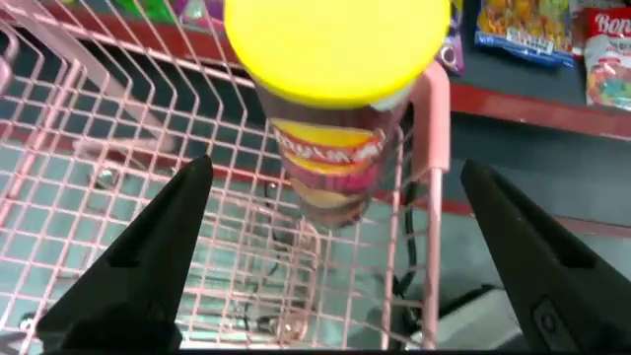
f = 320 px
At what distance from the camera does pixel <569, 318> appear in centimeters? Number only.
7.5
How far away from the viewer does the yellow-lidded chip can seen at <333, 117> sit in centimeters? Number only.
11.0
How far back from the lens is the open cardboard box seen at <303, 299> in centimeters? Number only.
Open cardboard box not found
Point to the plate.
Not in frame
